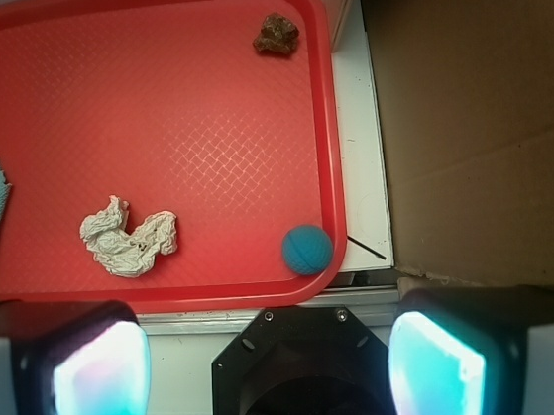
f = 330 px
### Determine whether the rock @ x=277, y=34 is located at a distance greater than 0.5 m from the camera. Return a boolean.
false

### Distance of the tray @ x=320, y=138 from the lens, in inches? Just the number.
11.5

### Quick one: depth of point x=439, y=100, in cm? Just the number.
20.8

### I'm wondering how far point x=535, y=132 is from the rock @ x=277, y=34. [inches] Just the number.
8.8

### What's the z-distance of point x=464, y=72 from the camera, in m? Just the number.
0.181

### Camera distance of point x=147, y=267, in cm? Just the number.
27.2

